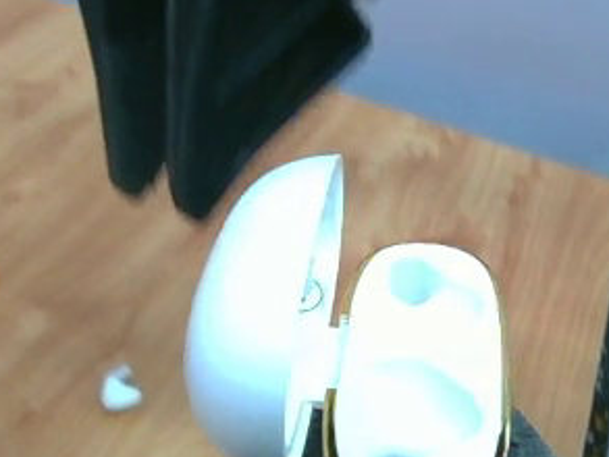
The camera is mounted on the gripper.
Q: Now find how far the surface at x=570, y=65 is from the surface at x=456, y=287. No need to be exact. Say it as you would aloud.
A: Sixty-four centimetres
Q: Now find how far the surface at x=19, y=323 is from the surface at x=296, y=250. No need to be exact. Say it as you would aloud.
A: Forty-one centimetres
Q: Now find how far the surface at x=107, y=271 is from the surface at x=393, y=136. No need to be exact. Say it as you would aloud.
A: Twenty-seven centimetres
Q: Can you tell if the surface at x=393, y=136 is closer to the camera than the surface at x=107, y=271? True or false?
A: False
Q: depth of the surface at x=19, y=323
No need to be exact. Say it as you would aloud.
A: Forty-nine centimetres
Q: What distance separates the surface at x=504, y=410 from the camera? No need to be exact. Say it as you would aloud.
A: Eleven centimetres
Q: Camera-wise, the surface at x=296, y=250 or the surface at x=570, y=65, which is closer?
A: The surface at x=296, y=250
